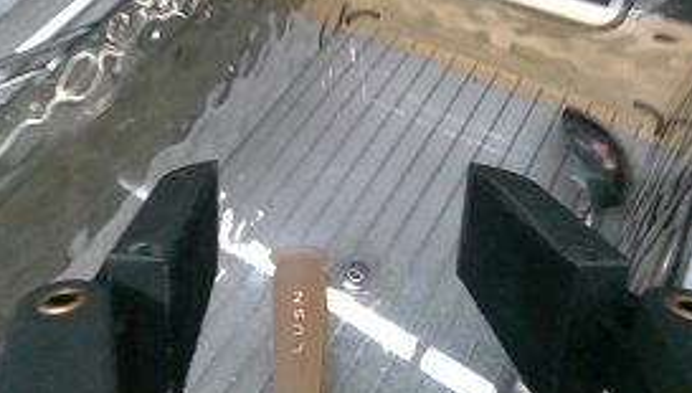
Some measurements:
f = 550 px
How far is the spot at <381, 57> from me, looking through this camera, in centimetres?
26.1 centimetres

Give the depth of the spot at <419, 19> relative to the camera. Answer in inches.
10.1 inches

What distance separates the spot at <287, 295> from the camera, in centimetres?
18.3 centimetres

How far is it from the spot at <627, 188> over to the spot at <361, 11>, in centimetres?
14.2 centimetres

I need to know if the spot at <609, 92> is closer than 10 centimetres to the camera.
no

